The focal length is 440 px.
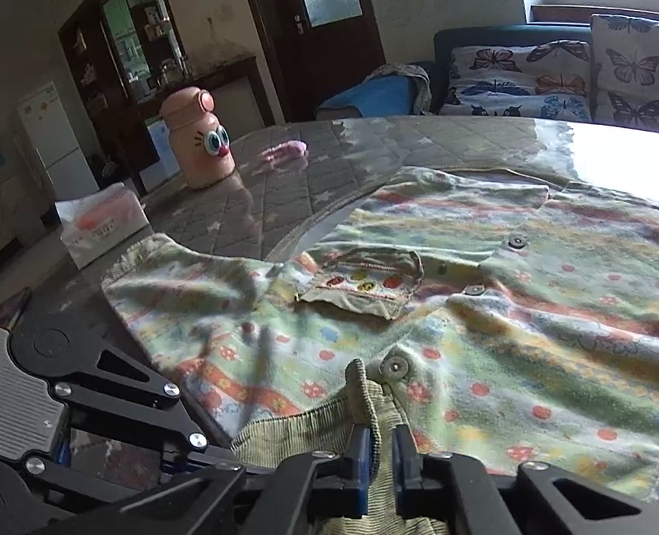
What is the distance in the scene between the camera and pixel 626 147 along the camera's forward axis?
41.0cm

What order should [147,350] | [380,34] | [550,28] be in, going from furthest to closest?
1. [380,34]
2. [550,28]
3. [147,350]

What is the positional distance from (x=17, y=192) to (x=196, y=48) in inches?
95.90

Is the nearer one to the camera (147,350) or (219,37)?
(147,350)

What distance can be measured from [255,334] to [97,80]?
502.5 cm

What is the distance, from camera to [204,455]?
163 millimetres

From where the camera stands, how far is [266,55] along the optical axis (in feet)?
8.574

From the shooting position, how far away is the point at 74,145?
3947 mm

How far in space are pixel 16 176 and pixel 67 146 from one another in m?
0.626

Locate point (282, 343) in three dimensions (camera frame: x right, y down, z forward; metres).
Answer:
(-0.030, 0.048, 0.272)

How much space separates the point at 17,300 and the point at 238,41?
264.7 cm

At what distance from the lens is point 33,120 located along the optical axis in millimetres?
3508

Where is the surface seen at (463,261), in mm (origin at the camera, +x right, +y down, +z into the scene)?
(95, -6, 300)

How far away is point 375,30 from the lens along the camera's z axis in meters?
2.080

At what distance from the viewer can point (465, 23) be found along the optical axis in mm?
1772

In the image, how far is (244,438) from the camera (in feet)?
0.656

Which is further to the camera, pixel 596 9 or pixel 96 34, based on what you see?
pixel 96 34

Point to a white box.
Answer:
(96, 222)

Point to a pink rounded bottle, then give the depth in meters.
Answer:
(200, 140), 0.605 meters
